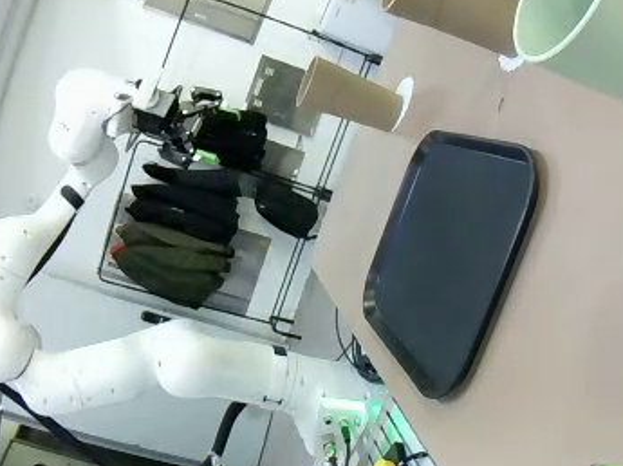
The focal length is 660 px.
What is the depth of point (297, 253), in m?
4.576
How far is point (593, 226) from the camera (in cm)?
49.4
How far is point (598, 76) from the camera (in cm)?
31.2
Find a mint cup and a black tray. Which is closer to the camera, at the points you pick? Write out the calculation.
Mint cup: at (607, 18), depth ≈ 27.6 cm
Black tray: at (466, 199), depth ≈ 71.2 cm
Comparison: 27.6 < 71.2
Closer: mint cup
